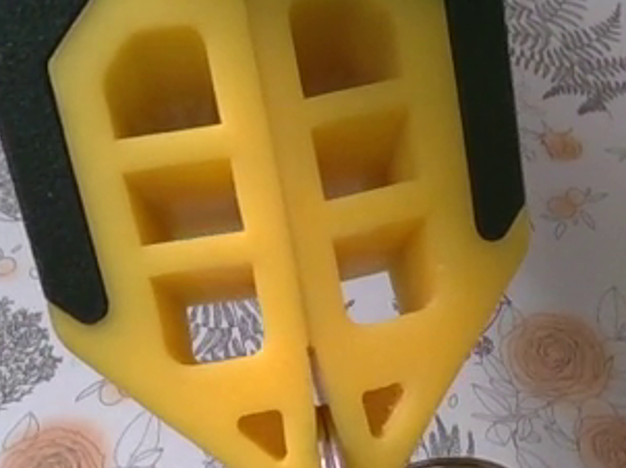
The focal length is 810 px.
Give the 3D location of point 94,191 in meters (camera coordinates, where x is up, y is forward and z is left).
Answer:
(0.004, 0.083, 0.022)

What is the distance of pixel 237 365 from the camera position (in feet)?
0.284

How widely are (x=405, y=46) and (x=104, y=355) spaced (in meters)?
0.045

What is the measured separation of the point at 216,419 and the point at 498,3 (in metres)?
0.053

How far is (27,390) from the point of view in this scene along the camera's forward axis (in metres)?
0.307

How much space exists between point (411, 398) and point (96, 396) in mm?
237

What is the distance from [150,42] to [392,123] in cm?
2.7

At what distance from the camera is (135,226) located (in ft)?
0.274

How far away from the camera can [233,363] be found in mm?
86

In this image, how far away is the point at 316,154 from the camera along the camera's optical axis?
86mm

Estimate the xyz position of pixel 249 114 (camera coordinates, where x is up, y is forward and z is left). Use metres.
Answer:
(0.012, 0.082, 0.006)

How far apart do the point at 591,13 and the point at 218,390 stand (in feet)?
1.380

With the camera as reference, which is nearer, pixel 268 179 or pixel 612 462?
pixel 268 179

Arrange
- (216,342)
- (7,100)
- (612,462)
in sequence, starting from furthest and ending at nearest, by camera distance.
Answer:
(216,342) > (612,462) > (7,100)

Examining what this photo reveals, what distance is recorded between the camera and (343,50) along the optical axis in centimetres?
9.1

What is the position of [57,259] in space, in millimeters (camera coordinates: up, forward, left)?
(-3, 83, 26)

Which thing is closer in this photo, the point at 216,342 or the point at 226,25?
the point at 226,25

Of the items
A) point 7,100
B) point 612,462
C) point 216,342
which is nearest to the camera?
point 7,100

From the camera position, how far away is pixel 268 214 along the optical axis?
8.4cm

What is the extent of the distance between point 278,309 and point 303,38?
29 mm

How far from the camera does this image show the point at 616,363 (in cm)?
31.3

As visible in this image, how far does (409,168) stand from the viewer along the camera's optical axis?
8.9 cm

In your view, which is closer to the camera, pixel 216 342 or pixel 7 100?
pixel 7 100
